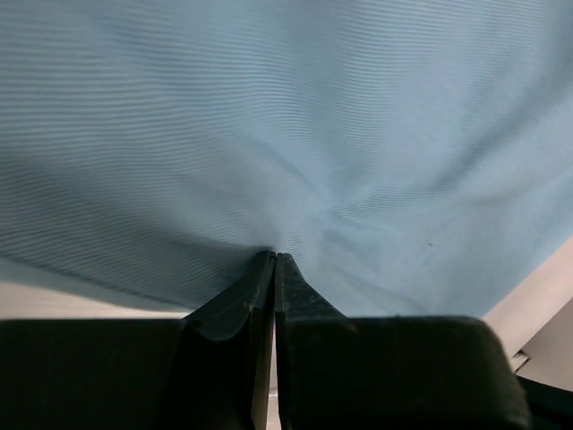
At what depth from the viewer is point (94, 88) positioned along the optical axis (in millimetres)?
97

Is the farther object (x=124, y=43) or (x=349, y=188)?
(x=349, y=188)

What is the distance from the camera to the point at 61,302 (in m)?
0.132

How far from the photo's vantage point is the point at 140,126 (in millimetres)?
108

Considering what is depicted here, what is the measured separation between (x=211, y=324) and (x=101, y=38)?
0.080 m

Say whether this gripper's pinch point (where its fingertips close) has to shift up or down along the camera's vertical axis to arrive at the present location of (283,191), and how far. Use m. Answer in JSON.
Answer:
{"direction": "up", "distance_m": 0.028}

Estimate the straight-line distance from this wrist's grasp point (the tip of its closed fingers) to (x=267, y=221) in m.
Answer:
0.016

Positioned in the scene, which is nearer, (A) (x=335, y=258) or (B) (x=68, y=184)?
(B) (x=68, y=184)

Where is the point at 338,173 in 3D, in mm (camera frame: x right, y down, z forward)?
(23, -21, 159)

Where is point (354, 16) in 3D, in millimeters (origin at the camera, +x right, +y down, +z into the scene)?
(22, -70, 120)

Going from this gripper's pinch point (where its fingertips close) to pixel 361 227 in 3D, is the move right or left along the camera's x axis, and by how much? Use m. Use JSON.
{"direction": "right", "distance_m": 0.046}

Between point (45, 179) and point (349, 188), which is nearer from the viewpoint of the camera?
point (45, 179)

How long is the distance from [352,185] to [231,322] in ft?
0.355

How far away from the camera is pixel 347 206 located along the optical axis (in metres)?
0.177

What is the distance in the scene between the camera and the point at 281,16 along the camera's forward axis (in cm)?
10.9

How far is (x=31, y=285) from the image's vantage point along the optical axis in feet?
0.403

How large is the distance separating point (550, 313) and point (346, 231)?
59.6cm

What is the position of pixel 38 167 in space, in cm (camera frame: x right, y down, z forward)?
(-7.3, -1.5, 10.1)

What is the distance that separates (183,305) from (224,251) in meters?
0.034

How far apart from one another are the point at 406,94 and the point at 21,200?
0.147m

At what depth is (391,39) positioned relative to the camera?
0.433 ft

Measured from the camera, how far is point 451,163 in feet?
0.635

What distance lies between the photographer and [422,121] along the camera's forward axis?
16.4cm

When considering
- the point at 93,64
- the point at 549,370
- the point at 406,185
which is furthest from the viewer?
the point at 549,370

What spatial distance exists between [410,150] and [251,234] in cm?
8.7

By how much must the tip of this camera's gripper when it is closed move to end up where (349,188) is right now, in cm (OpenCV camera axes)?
(3.5, -3.1, 1.8)

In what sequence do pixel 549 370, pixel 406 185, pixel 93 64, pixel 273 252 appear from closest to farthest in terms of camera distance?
pixel 93 64, pixel 273 252, pixel 406 185, pixel 549 370
